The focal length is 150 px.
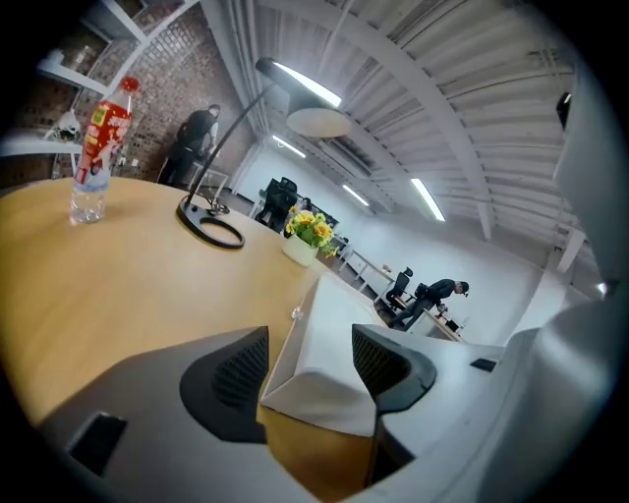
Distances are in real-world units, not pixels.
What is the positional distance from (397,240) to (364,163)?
7.952 feet

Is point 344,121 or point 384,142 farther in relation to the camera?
point 384,142

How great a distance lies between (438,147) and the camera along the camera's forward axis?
1.705 meters

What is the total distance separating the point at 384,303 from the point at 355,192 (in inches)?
147.60

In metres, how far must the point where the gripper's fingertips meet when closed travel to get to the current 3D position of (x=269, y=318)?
0.147

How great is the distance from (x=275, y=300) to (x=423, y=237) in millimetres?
4467

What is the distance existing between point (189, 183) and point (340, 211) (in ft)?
14.913

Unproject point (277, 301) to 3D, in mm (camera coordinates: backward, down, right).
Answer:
(-274, 99, -70)

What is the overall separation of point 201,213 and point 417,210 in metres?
5.095

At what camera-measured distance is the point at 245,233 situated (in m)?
0.478

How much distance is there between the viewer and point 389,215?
4.773 metres

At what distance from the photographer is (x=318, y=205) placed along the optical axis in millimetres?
5045

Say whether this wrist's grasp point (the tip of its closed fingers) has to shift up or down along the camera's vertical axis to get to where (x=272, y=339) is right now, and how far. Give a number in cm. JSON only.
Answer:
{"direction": "down", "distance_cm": 7.2}

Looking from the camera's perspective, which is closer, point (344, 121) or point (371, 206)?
point (344, 121)

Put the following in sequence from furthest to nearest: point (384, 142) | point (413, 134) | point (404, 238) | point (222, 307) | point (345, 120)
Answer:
point (404, 238)
point (384, 142)
point (413, 134)
point (345, 120)
point (222, 307)

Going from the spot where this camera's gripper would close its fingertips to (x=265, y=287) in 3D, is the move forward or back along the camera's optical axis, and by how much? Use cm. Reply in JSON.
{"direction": "forward", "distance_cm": 18.0}

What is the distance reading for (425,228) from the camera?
3565 mm

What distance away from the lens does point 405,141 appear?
2114 mm

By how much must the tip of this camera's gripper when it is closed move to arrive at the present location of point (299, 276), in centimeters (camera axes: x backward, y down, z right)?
(-33.0, 2.7, -5.2)

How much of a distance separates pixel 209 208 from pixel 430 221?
4.734 m

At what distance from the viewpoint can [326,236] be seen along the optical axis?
0.496 metres

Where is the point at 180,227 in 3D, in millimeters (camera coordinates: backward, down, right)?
(-263, -49, -296)

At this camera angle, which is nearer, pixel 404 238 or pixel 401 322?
pixel 401 322

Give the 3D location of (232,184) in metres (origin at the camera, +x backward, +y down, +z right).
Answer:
(-4.587, -2.292, -2.847)

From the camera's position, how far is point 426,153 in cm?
202.2

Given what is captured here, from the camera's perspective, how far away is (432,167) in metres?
2.191

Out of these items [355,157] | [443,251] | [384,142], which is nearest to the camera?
[384,142]
